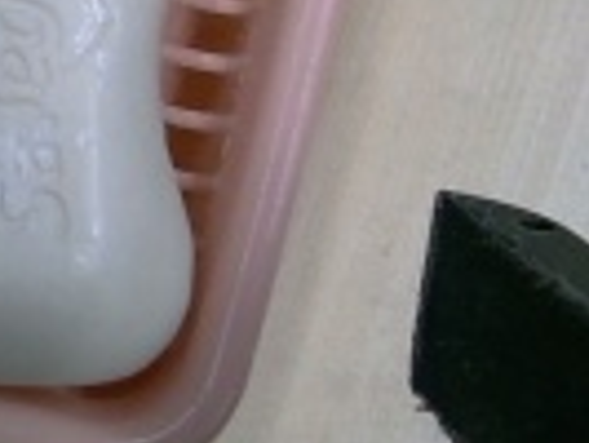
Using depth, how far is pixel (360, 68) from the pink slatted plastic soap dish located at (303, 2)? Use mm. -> 36 millimeters.
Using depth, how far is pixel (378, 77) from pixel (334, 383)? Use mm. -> 54 millimeters.
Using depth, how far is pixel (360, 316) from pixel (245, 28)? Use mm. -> 53 millimeters.
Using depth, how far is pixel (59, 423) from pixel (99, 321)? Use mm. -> 19 millimeters.
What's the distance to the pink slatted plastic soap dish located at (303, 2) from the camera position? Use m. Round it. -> 0.14 meters.
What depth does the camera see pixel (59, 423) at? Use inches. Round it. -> 5 inches.
